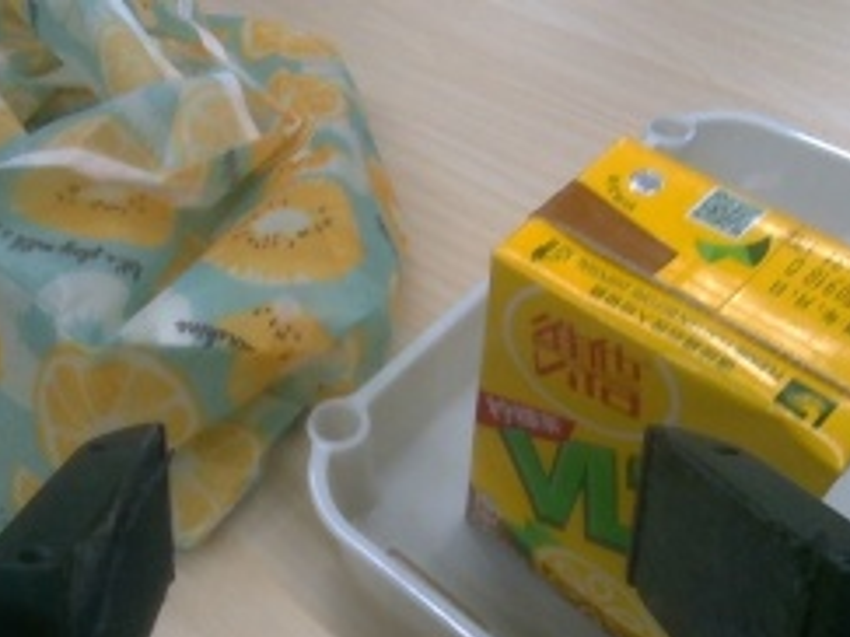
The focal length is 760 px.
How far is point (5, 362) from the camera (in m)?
0.200
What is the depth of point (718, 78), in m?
0.335
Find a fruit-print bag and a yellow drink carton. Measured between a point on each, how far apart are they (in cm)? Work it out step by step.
Fruit-print bag: at (19, 236), depth: about 19.3 cm
Yellow drink carton: at (683, 313), depth: about 11.9 cm
Offset across the image: about 13.8 cm
Depth offset = 19.3 - 11.9 = 7.4 cm
Distance = sqrt(offset across the image^2 + depth offset^2) = sqrt(13.8^2 + 7.4^2) = 15.7 cm
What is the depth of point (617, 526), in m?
0.159
